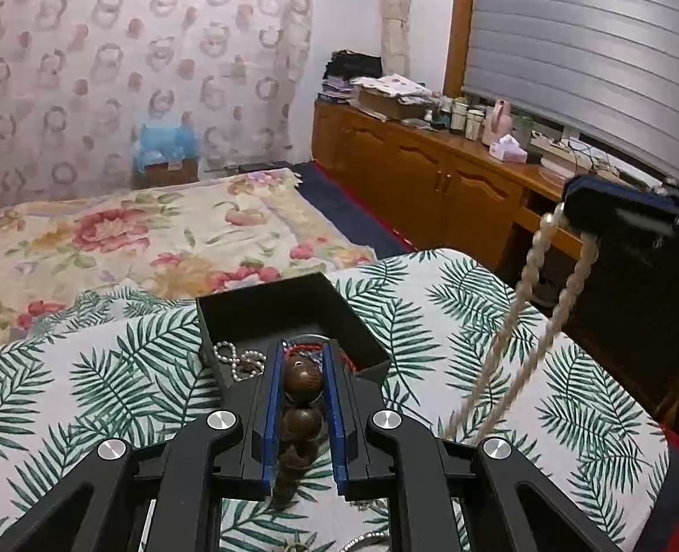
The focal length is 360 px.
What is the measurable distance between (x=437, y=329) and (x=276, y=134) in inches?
80.13

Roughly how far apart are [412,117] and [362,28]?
93.8 cm

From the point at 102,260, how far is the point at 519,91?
1.97 m

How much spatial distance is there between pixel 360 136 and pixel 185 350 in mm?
1846

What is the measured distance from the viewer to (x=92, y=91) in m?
1.39

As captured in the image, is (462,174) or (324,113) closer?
(462,174)

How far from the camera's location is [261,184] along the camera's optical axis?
54.78 inches

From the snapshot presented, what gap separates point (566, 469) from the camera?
9.98 inches

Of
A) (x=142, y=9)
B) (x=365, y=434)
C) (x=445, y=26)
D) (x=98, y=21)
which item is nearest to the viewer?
(x=365, y=434)

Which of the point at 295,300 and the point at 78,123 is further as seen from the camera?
the point at 78,123

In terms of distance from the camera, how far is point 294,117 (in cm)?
217.9

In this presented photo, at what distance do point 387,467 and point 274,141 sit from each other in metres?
2.29

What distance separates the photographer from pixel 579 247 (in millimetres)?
1070

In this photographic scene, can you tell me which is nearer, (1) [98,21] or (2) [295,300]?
(2) [295,300]

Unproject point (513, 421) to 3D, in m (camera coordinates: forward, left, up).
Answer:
(0.301, -0.173, -0.142)

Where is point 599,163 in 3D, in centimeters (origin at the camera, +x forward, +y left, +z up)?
(123.2, -118.1, 47.9)

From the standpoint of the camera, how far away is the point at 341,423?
83mm

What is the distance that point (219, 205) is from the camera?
4.006 feet

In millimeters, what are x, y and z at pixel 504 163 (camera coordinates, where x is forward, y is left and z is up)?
(1341, -704, 461)

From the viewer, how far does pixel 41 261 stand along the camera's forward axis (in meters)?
0.78

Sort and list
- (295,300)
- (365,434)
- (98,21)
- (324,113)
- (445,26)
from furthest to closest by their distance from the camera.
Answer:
(324,113) → (445,26) → (98,21) → (295,300) → (365,434)

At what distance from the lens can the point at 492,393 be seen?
1.081 feet

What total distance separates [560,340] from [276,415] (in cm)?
45.0
